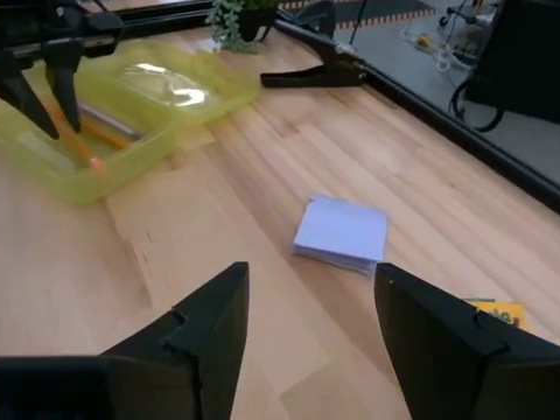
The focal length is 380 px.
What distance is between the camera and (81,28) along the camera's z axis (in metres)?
0.342

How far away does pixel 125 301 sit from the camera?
0.928 ft

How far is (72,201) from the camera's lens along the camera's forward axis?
35.0 cm

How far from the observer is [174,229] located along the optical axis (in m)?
0.336

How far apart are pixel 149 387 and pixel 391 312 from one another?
66 millimetres

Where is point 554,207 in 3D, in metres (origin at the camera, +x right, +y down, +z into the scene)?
(0.279, -0.003, 0.379)

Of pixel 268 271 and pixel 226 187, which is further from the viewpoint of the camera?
pixel 226 187

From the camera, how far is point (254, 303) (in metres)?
0.289

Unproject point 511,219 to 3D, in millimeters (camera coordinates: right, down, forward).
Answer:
(227, 10, 368)

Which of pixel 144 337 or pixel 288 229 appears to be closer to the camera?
pixel 144 337

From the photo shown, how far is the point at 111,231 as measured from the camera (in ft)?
1.081

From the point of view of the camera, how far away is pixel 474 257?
1.094 feet

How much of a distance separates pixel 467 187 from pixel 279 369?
0.915 feet

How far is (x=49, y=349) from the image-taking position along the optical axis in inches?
10.02

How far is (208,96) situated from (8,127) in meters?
0.228

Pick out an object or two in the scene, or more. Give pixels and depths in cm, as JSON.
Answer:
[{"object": "greyish pen", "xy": [113, 123], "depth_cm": 42.3}]

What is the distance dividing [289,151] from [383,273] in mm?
335

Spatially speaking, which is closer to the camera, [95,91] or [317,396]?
[317,396]
